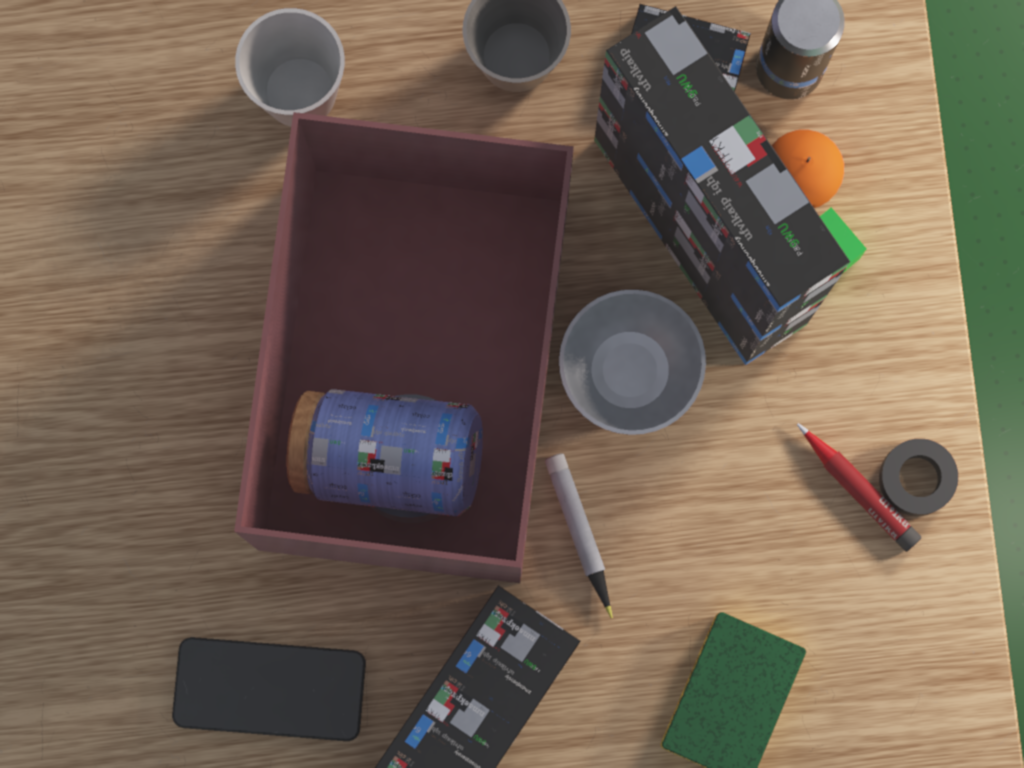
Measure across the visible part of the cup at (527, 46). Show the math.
Actual size ≈ 7.7 cm
Endpoints: (465, 46), (567, 46)
Size in pixels = 567 - 465 = 102 px
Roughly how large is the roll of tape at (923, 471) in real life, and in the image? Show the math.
Actual size ≈ 5.9 cm
Endpoints: (891, 504), (946, 449)
Size in pixels = sqrt((946 - 891)^2 + (504 - 449)^2) = 78 px
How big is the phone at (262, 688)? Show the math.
Actual size ≈ 14.0 cm
Endpoints: (175, 681), (362, 696)
Size in pixels = sqrt((362 - 175)^2 + (696 - 681)^2) = 188 px
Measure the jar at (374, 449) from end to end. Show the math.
Actual size ≈ 14.0 cm
Endpoints: (288, 439), (480, 462)
Size in pixels = sqrt((480 - 288)^2 + (462 - 439)^2) = 193 px
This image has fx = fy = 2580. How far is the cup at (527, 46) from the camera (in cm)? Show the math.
Depth = focal length * actual size / size in pixels = 2580 * 7.7 / 102 = 194.8 cm
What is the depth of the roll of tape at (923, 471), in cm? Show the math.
Depth = focal length * actual size / size in pixels = 2580 * 5.9 / 78 = 195.2 cm
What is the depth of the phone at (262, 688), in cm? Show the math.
Depth = focal length * actual size / size in pixels = 2580 * 14.0 / 188 = 192.1 cm
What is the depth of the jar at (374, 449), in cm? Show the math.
Depth = focal length * actual size / size in pixels = 2580 * 14.0 / 193 = 187.2 cm
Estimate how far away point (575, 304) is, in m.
1.98
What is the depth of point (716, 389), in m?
1.97
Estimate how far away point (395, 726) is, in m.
1.93
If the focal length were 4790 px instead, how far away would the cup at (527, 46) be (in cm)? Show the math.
Depth = focal length * actual size / size in pixels = 4790 * 7.7 / 102 = 361.6 cm
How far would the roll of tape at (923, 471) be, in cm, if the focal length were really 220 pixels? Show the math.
Depth = focal length * actual size / size in pixels = 220 * 5.9 / 78 = 16.6 cm
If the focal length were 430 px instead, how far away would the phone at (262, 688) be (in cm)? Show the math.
Depth = focal length * actual size / size in pixels = 430 * 14.0 / 188 = 32.0 cm
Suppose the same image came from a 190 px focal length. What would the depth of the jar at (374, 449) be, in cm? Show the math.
Depth = focal length * actual size / size in pixels = 190 * 14.0 / 193 = 13.8 cm
